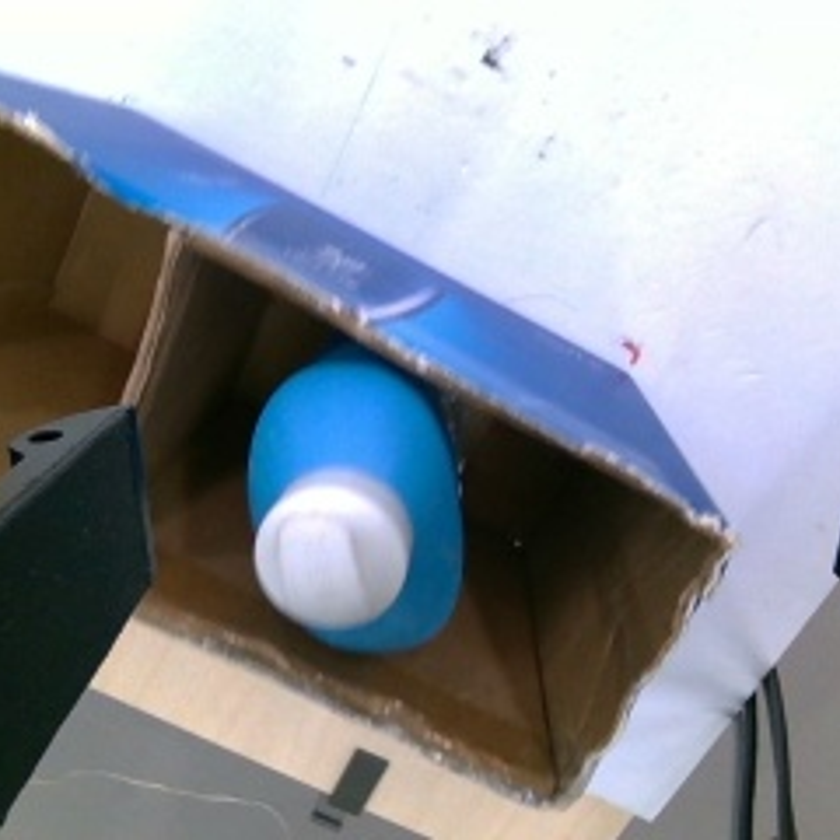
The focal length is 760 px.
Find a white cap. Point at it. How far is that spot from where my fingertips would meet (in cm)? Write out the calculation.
Where the fingertips would meet: at (492, 470), depth ≈ 11.4 cm
White cap: at (355, 512), depth ≈ 15.2 cm
Forward = object depth - fingertip depth = 15.2 - 11.4 = 3.8 cm
Right of the fingertips ≈ -2.4 cm
Down from the fingertips ≈ 1.1 cm
Straight-line distance = sqrt(forward^2 + right^2 + down^2) = sqrt(3.8^2 + (-2.4)^2 + 1.1^2) = 4.6 cm
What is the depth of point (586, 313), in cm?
33.5
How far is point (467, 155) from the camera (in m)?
0.320
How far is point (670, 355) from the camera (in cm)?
33.8
